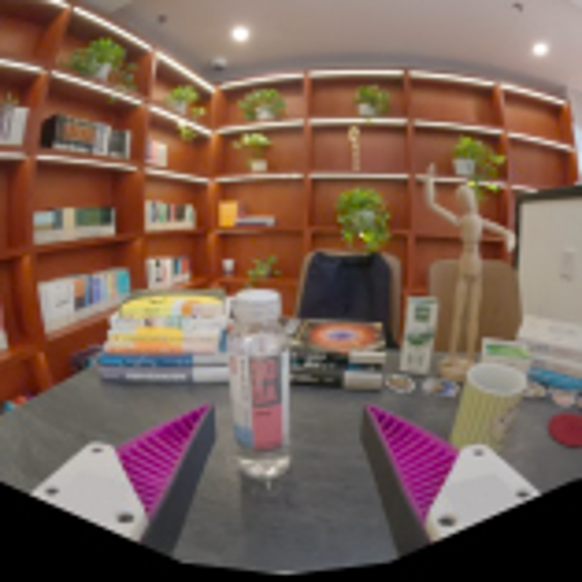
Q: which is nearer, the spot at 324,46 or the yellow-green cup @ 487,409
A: the yellow-green cup @ 487,409
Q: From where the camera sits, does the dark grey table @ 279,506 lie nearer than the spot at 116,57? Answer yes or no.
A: yes
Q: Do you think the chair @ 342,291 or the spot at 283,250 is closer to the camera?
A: the chair @ 342,291
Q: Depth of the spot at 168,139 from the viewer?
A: 2.27 meters
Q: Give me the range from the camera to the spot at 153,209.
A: 2.14 meters
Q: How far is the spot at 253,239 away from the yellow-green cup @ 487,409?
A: 2.59 meters
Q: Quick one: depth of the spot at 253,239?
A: 2.75 meters
